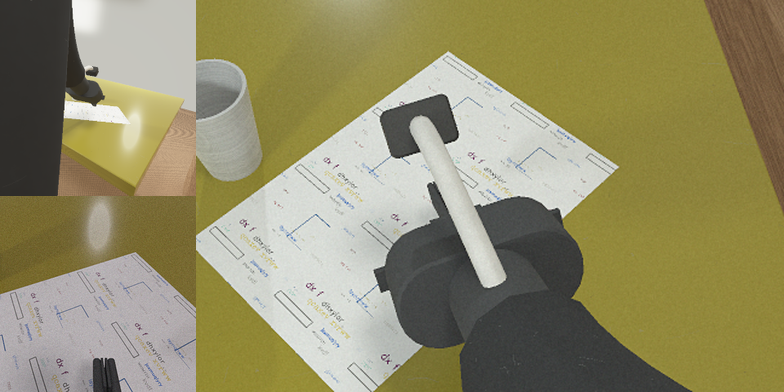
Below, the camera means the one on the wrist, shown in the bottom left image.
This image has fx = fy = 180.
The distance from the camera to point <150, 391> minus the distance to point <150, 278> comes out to -9.1 cm.
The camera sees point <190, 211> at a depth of 38.5 cm.
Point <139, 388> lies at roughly 15.6 cm from the camera.
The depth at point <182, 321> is 20.5 cm.
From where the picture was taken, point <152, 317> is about 20.6 cm away.
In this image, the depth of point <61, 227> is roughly 31.8 cm.
